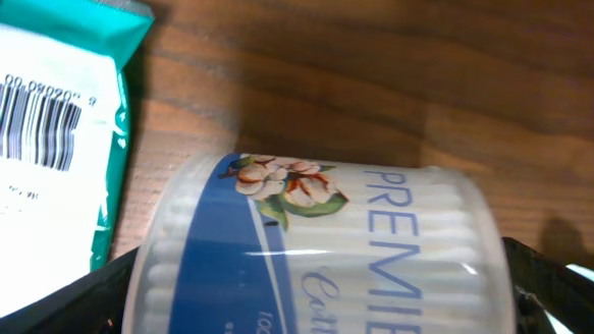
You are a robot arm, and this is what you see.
Along the gripper's pointing direction, the wipes pack at (x=42, y=129) lies ahead of the fingertips by 38 mm.
The side of the gripper that the wipes pack at (x=42, y=129) is on is the left.
In gripper coordinates, the vertical delta from the gripper's pointing axis to the wipes pack at (x=42, y=129) is 28 mm up.
